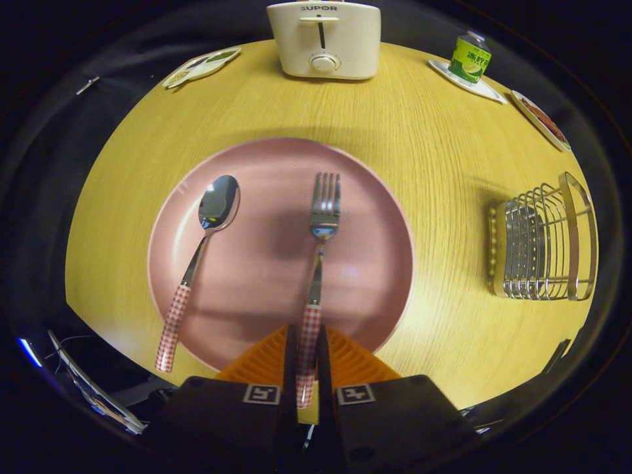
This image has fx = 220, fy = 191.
Which is closer to where the photo was taken from, pixel [226, 128] or pixel [405, 285]? -> pixel [405, 285]
Which is closer to where the photo was taken from, pixel [212, 304] or pixel [423, 125]? -> pixel [212, 304]
Which is closer to where the photo was taken from, pixel [312, 352] or pixel [394, 270]? -> pixel [312, 352]
